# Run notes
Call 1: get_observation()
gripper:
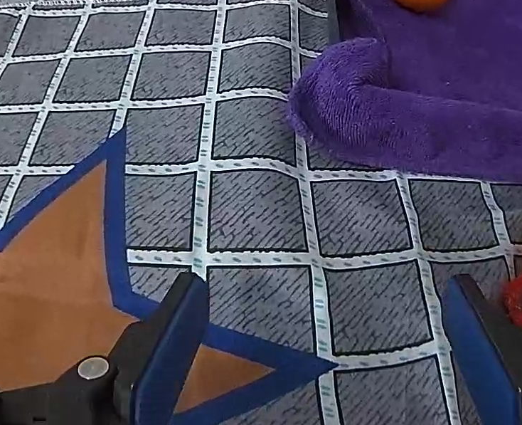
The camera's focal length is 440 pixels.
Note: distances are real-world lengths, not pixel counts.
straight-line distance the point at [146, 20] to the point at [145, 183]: 112 millimetres
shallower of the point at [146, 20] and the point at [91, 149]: the point at [91, 149]
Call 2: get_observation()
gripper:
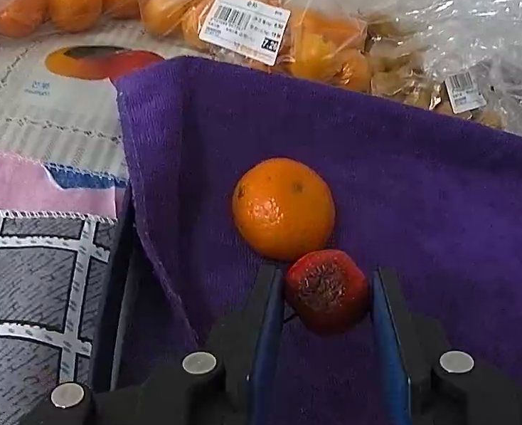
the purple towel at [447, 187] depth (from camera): 239 millimetres
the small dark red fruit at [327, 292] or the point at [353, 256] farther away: the point at [353, 256]
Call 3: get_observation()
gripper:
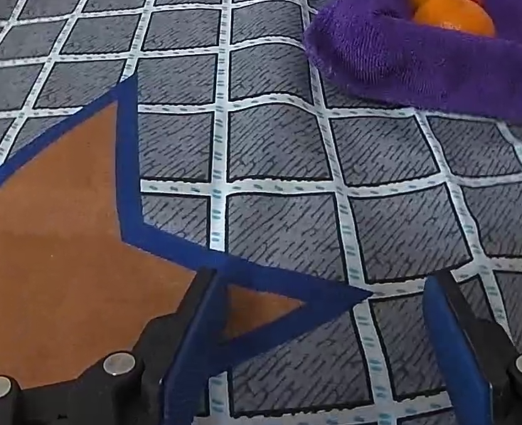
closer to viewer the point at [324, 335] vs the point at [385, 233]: the point at [324, 335]
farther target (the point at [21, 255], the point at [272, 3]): the point at [272, 3]
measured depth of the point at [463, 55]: 152 millimetres
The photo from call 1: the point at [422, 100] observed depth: 154 millimetres
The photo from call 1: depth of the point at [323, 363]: 138 millimetres
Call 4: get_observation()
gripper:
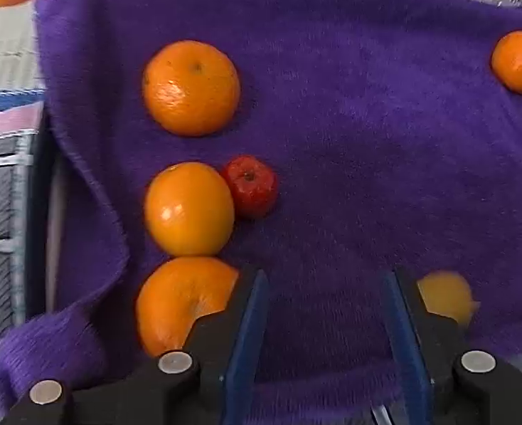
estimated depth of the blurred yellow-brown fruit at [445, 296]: 138 millimetres
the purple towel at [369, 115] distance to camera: 215 millimetres
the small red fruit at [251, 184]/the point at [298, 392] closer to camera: the point at [298, 392]
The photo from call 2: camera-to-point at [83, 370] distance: 135 millimetres
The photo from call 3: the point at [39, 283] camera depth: 121 millimetres
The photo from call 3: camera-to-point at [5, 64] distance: 181 millimetres
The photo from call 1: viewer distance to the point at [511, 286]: 143 millimetres
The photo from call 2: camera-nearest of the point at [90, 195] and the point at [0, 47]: the point at [90, 195]
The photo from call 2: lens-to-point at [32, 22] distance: 240 millimetres
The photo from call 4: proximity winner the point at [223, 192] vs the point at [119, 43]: the point at [223, 192]
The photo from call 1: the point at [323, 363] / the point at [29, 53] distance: 221 millimetres
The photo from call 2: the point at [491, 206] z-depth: 239 millimetres
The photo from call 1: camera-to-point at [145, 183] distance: 170 millimetres
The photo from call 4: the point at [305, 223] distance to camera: 181 millimetres
